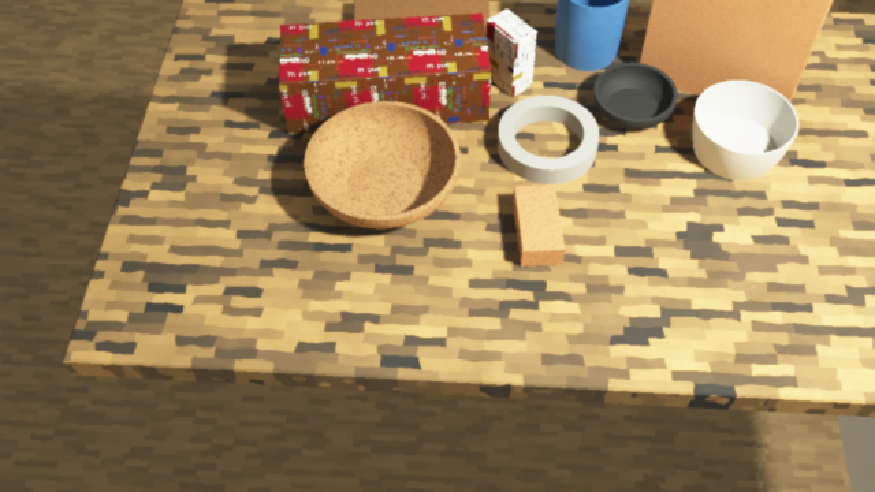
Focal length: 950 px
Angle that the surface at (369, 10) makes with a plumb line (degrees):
90
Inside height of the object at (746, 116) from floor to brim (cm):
5
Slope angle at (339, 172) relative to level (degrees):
29
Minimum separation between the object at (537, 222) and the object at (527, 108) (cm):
2
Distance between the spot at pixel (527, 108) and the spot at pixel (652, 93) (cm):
15
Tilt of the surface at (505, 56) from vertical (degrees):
0
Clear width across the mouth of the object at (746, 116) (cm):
10
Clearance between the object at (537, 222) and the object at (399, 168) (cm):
6
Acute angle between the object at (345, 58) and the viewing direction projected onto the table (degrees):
87
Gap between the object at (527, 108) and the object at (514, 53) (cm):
3
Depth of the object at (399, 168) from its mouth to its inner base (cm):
4
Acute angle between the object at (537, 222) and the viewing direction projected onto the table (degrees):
2
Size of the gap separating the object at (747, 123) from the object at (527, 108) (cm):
10
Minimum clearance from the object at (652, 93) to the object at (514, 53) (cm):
7
